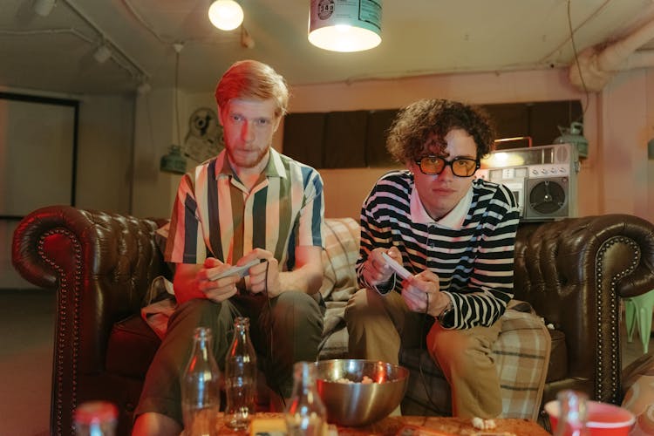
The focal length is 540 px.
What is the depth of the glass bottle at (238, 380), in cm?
105.0
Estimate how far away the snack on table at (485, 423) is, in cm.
90.5
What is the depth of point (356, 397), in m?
0.877
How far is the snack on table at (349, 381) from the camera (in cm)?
99.3
